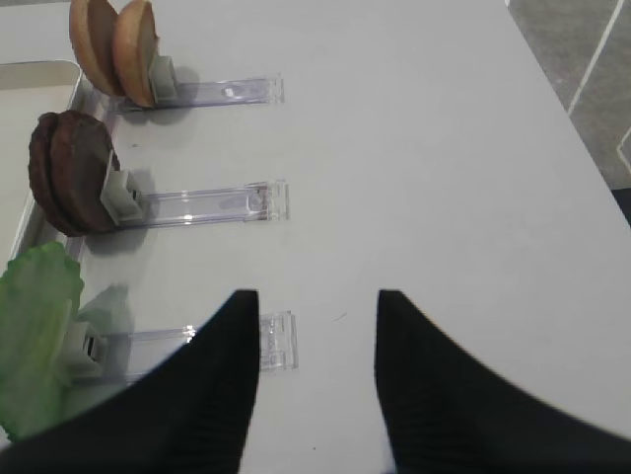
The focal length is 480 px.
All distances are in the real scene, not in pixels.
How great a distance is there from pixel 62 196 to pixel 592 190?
407 mm

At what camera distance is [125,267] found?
14.77 inches

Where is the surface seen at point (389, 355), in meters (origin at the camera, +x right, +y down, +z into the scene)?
(0.015, 0.029, 0.103)

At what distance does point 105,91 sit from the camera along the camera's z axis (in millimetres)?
434

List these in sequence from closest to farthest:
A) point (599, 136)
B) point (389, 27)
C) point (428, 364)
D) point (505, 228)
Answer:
1. point (428, 364)
2. point (505, 228)
3. point (389, 27)
4. point (599, 136)

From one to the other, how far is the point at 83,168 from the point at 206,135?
141 mm

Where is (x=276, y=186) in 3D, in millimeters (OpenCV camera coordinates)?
(-37, -31, 421)

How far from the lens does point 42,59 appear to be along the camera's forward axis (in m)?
0.533

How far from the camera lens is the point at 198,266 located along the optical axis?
1.227ft

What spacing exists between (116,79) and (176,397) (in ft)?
1.381

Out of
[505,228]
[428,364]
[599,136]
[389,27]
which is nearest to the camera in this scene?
[428,364]

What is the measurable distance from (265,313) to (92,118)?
0.196m

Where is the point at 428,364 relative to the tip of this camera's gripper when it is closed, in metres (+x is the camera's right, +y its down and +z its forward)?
(0.019, -0.001, -0.040)

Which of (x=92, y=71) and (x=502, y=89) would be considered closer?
(x=92, y=71)

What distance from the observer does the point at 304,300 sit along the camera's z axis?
1.161ft

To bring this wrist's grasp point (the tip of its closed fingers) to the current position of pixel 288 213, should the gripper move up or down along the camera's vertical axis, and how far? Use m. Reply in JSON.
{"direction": "up", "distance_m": 0.032}

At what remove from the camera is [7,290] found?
0.824 ft

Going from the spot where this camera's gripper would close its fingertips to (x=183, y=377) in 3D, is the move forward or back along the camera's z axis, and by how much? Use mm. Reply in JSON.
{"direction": "back", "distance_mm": 44}

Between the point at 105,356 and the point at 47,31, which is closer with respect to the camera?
the point at 105,356

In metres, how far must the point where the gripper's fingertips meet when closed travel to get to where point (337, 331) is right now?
0.223

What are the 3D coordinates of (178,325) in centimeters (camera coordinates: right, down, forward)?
(-10.0, 7.4, 34.5)

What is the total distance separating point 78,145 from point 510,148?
1.162ft

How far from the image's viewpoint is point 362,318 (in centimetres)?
34.4

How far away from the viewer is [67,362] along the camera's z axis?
29.9cm

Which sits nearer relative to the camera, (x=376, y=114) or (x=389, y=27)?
(x=376, y=114)

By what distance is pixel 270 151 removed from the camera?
0.446m

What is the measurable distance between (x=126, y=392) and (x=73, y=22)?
1.317 feet
